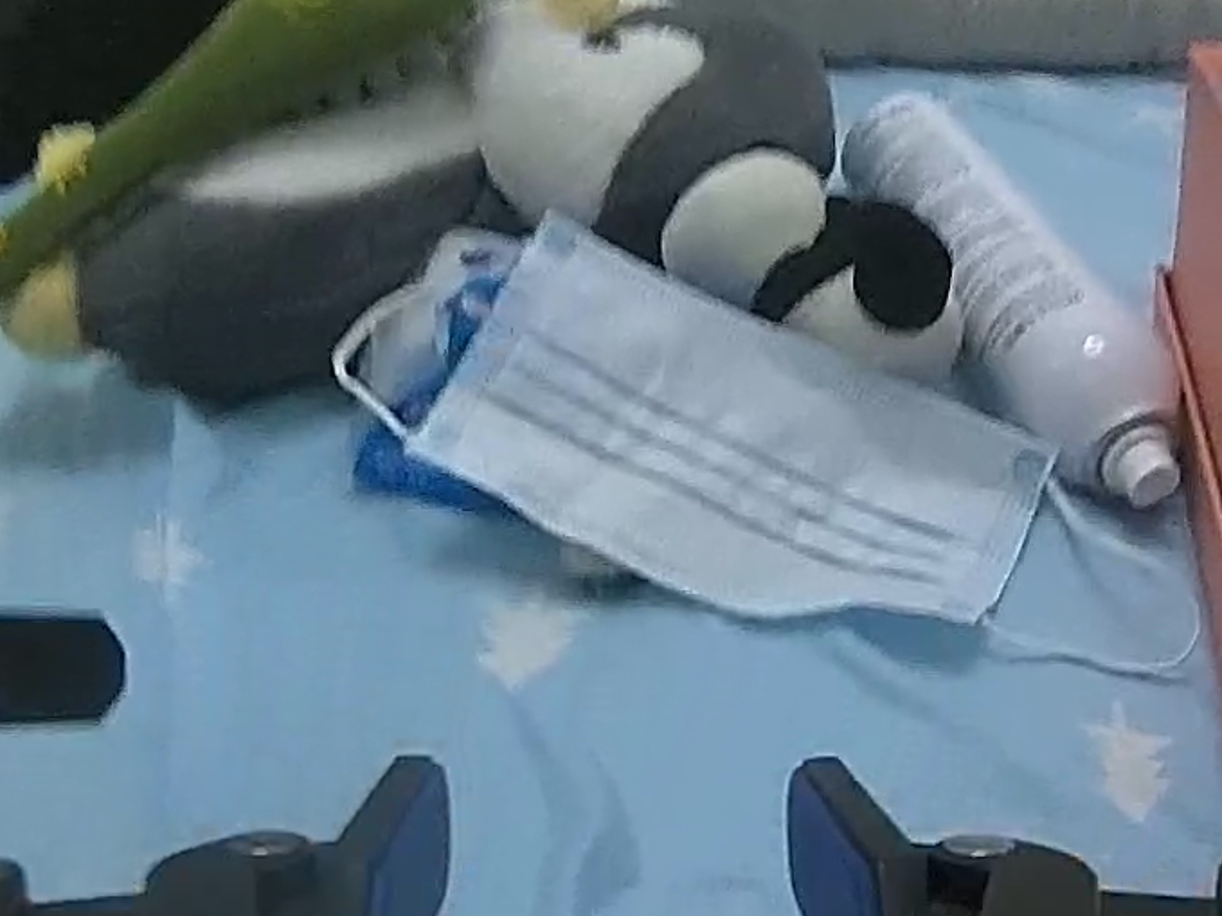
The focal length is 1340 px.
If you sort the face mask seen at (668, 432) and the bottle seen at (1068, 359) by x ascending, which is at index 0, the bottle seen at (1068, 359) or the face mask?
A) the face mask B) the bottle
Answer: A
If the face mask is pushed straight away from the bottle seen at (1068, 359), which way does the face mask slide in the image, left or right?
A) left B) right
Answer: A
